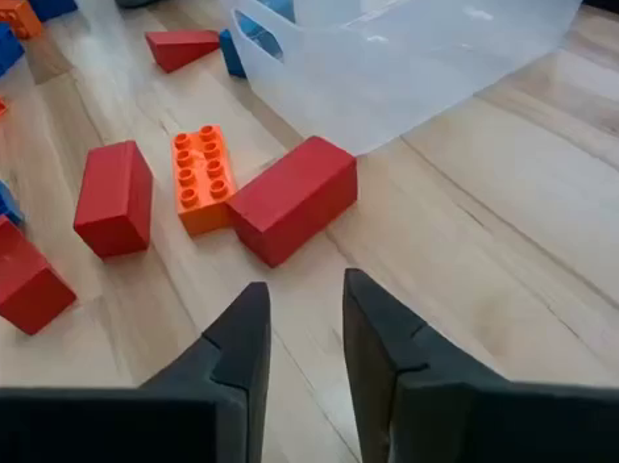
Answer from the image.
right or left: to end up in the horizontal centre of the frame, which way does the orange brick located at (204, 179) move?
right

is the orange brick located at (204, 179) more than 0.013 metres across
Reply YES or NO.
YES

For the red block located at (286, 205) to reach the location of the orange brick located at (204, 179), what distances along the camera's left/right, up/down and forward/back are needed? No need to be exact.
0.04 metres to the left, then 0.02 metres up, then 0.04 metres forward

